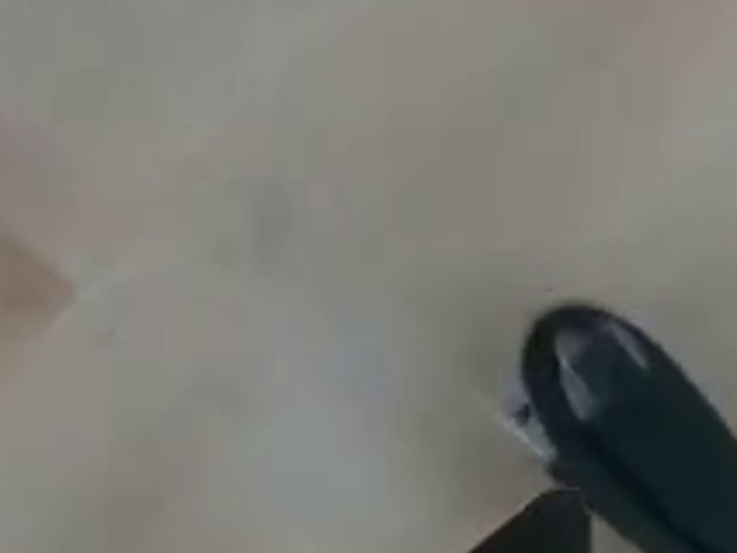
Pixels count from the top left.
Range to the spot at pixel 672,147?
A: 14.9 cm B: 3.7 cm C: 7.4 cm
A: 14.9 cm
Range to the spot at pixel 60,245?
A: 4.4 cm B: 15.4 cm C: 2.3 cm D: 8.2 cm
B: 15.4 cm
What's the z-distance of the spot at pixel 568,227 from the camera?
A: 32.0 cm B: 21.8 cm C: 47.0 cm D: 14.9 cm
D: 14.9 cm
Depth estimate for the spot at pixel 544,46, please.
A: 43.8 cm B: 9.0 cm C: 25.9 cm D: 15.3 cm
D: 15.3 cm
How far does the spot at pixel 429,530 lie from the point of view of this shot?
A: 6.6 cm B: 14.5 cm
B: 14.5 cm
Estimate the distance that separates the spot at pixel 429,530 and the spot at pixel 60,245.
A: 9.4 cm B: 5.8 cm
B: 5.8 cm
